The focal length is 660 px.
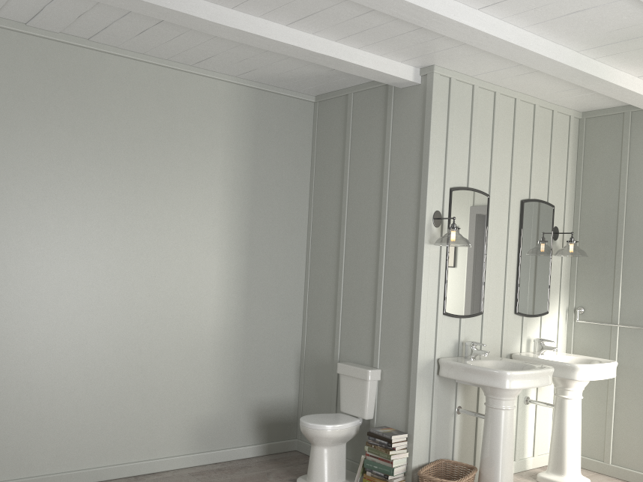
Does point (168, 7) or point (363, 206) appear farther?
point (363, 206)

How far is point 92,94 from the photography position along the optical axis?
13.3 ft

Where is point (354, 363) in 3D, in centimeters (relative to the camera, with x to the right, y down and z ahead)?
(23, 87, 474)

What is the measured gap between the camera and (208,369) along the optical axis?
463 cm

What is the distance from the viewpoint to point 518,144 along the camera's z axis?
4989 millimetres

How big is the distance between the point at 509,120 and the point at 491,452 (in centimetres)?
230

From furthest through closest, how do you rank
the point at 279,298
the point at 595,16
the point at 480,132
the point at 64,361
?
the point at 279,298, the point at 480,132, the point at 64,361, the point at 595,16

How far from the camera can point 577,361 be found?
5.04 m

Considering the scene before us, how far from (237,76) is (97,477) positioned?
9.48 ft

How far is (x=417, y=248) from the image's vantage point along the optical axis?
4.37 metres

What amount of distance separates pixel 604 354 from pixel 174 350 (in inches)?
128

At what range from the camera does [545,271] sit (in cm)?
521

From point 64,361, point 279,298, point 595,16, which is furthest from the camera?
point 279,298

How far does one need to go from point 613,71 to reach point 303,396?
10.1 ft

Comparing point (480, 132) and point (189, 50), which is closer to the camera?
point (189, 50)

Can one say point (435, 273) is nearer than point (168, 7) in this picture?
No

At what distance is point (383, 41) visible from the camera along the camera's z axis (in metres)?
3.94

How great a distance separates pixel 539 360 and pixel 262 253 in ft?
6.86

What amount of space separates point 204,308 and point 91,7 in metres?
2.08

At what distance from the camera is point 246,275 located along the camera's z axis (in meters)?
4.84

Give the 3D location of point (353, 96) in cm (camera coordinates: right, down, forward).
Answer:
(23, -105, 493)

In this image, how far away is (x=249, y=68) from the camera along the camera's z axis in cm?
454

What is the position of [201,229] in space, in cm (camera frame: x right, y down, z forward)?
(-84, -8, 459)
